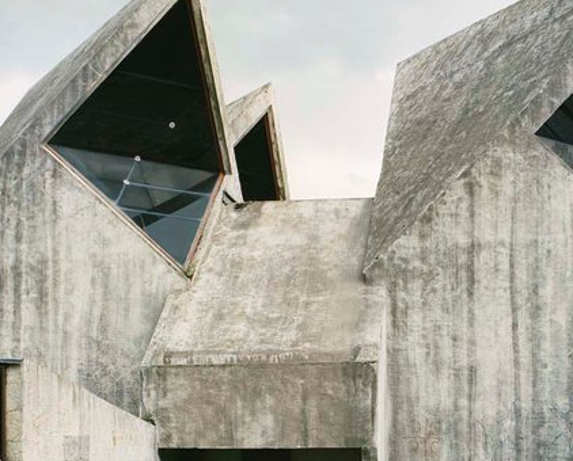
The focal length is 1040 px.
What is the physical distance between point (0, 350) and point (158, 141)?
5.79 metres

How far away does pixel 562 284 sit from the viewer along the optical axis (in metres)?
19.7

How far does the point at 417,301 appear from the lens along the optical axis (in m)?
20.1

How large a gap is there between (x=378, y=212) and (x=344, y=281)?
2329mm

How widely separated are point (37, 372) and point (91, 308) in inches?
245

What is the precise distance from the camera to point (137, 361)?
70.1 feet

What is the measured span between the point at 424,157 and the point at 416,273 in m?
3.41

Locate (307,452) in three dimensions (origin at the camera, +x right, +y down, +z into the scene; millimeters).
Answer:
(421, 4388, 20655)

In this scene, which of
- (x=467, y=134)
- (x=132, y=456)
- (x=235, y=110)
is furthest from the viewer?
(x=235, y=110)

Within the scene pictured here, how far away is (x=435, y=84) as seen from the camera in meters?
26.7

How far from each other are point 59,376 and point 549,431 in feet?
30.0

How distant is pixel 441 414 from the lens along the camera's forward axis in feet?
64.5

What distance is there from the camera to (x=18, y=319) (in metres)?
21.4

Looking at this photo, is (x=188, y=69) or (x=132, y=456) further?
(x=188, y=69)

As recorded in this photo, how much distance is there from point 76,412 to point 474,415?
25.1ft

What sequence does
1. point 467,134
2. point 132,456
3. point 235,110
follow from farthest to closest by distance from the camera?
1. point 235,110
2. point 467,134
3. point 132,456

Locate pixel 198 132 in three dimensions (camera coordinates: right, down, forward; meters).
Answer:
(-2.05, -2.30, 24.28)

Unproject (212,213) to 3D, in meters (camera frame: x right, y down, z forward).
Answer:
(-1.71, -0.39, 24.06)

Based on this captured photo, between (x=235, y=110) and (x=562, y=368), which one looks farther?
(x=235, y=110)

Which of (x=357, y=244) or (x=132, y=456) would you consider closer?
(x=132, y=456)

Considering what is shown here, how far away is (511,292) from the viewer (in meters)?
19.8

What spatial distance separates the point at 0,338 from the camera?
21392 millimetres

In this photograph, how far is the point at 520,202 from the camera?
1993cm
